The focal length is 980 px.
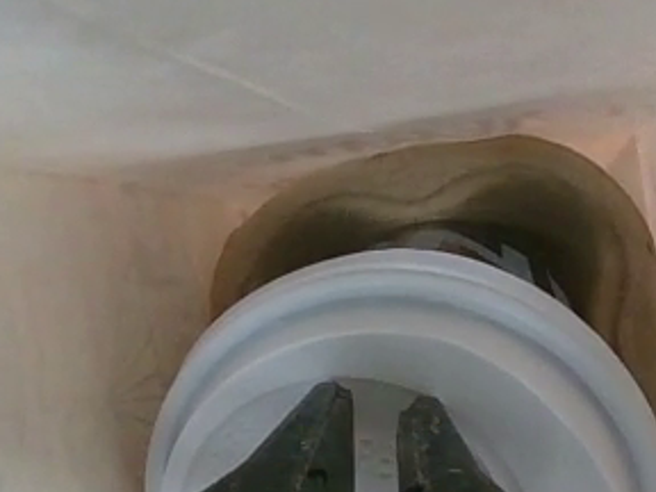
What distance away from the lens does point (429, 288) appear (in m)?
0.160

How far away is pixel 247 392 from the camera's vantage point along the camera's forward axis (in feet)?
0.555

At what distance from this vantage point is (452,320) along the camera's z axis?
0.158 metres

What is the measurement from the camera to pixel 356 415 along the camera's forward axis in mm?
159
